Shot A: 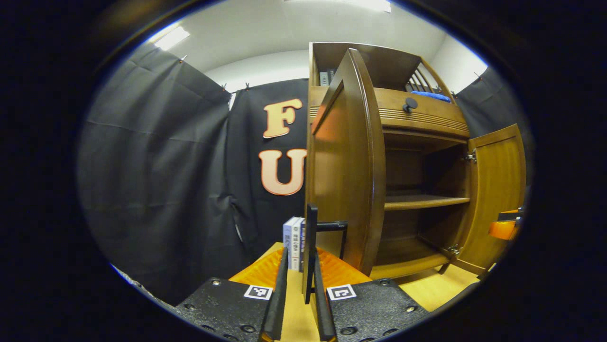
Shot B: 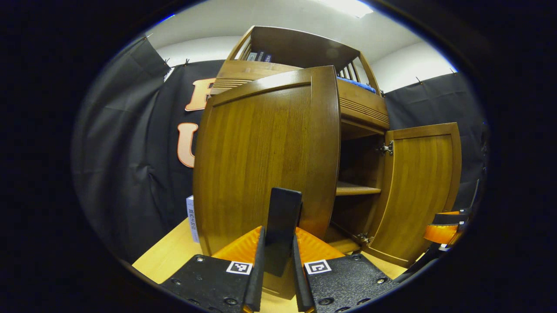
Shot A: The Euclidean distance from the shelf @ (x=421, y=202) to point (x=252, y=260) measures 47 inches.
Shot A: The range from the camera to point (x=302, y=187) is 37 inches.
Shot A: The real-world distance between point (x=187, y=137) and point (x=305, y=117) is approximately 29 inches.
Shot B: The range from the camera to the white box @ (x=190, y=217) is 18 inches.
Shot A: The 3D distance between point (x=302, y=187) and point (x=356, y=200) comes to 31 inches.
